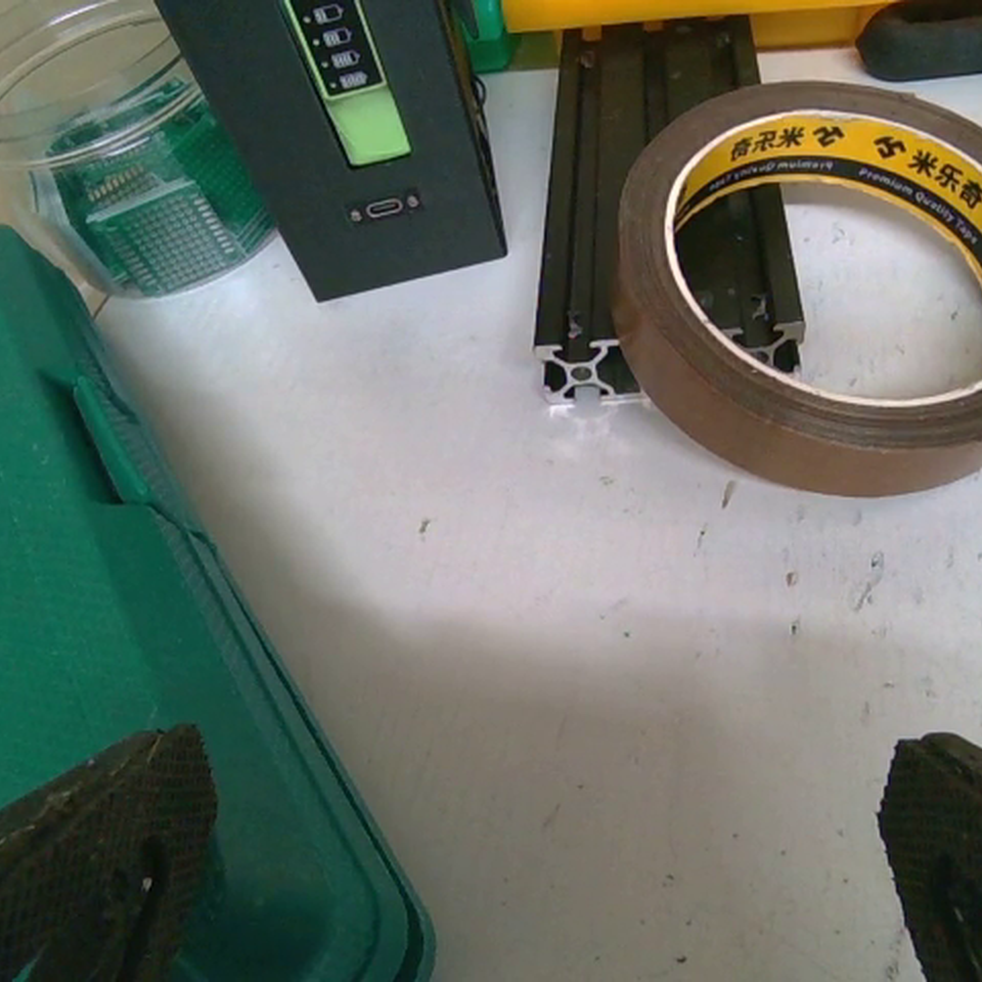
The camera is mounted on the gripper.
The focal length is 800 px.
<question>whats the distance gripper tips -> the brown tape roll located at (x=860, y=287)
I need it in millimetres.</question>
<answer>~155 millimetres</answer>
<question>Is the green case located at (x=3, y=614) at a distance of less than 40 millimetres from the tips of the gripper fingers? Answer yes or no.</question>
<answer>no</answer>
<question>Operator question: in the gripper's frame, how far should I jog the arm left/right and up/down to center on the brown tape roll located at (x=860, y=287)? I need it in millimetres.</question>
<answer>right 76 millimetres, up 34 millimetres</answer>
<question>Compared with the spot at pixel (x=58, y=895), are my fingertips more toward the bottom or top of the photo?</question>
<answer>top</answer>
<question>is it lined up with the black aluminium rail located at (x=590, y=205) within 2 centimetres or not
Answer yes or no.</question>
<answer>no</answer>
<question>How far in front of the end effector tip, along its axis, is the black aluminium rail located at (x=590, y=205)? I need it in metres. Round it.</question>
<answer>~0.15 metres</answer>
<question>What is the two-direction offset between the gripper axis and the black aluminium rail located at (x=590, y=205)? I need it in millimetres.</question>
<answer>right 9 millimetres, up 51 millimetres</answer>
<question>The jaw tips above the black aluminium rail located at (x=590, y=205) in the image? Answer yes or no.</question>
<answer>no</answer>
